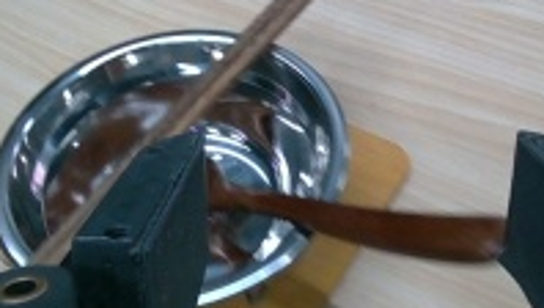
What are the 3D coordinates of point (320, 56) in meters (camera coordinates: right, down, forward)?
(0.027, -0.054, 0.328)

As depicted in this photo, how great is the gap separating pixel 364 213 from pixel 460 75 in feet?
0.508

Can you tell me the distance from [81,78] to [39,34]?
0.119 meters

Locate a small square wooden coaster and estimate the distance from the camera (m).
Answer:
[303, 290], 0.239 m

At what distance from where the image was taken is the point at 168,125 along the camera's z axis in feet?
0.752

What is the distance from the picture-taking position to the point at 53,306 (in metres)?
0.065

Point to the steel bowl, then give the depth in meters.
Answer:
(256,138), 0.265 meters

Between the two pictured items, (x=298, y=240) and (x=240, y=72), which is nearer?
(x=298, y=240)

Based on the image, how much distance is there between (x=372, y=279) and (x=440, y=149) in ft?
0.250

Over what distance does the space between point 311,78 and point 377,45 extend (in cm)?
9.7

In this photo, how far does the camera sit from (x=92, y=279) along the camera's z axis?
0.071 m

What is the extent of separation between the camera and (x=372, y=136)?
286 millimetres

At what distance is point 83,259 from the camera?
0.071 meters

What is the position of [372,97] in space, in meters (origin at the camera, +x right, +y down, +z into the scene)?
(0.052, -0.029, 0.306)

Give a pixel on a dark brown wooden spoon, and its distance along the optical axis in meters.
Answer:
[344,218], 0.189 meters

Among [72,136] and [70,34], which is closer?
[72,136]

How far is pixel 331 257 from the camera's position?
9.74 inches

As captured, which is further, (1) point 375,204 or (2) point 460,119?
(2) point 460,119

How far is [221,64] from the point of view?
0.244 m

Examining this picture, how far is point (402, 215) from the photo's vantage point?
17.8 centimetres
